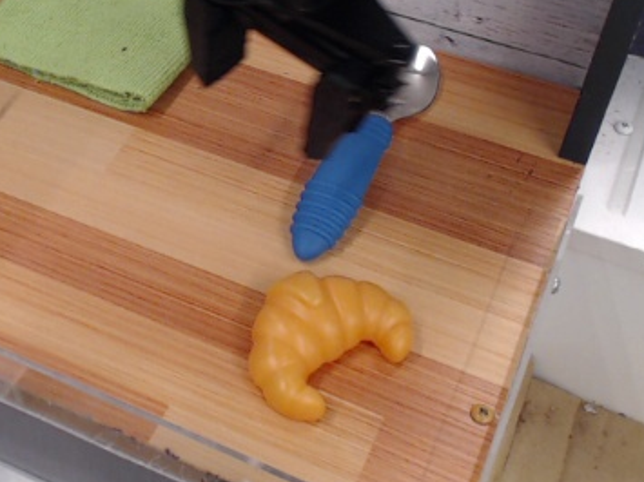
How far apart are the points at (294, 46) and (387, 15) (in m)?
0.04
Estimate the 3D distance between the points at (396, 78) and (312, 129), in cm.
3.9
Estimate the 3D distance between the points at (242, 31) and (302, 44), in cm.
5.1
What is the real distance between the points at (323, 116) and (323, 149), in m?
0.02
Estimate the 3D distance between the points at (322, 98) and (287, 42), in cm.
2.7
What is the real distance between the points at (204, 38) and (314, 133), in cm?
5.8
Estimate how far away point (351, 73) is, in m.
0.39
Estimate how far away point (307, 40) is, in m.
0.40
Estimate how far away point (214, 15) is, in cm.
42.6
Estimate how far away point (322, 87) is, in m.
0.40
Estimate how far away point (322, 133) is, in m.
0.41
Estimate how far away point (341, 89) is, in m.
0.39
